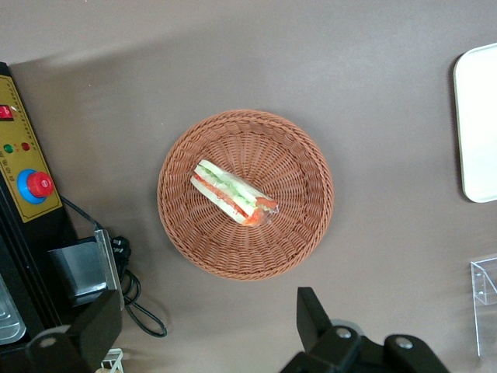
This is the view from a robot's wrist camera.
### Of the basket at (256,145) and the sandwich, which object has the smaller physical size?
The sandwich

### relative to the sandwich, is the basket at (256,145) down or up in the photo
Up

